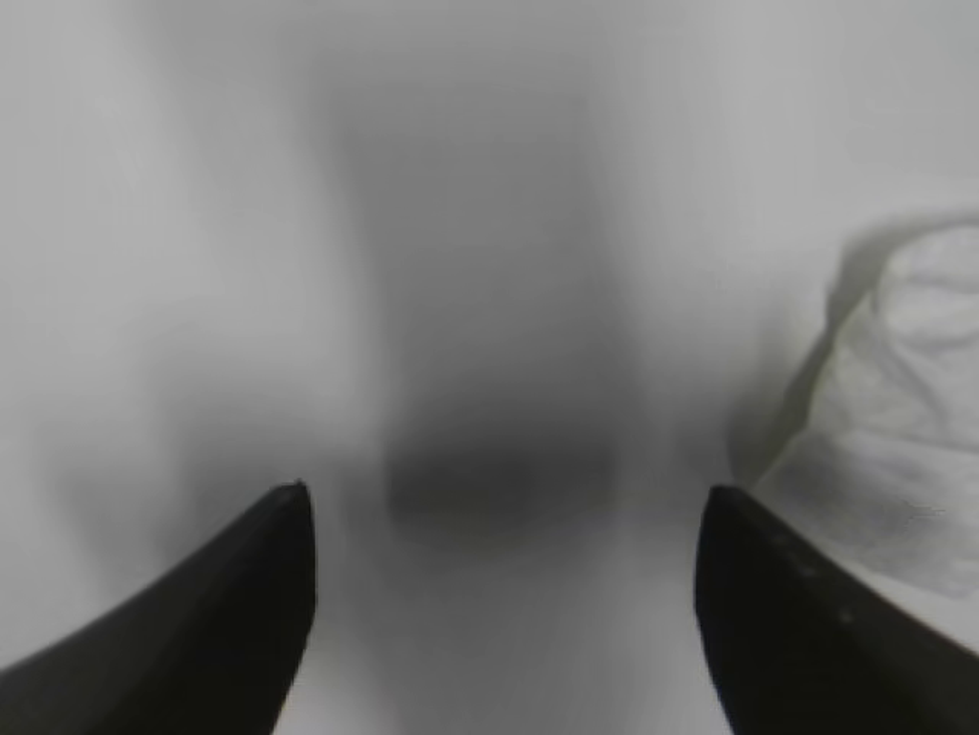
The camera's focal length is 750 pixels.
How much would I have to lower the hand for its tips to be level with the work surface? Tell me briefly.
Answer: The drop is 2 centimeters.
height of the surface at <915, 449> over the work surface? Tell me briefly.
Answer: It's 2 centimeters up.
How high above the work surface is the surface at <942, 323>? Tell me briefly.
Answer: It's 2 centimeters up.
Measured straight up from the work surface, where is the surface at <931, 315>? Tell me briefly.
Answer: It's 2 centimeters up.
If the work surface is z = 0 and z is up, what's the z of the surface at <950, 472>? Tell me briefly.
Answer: It's 2 centimeters up.
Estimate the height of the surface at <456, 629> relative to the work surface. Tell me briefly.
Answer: Its height is 0 centimeters.
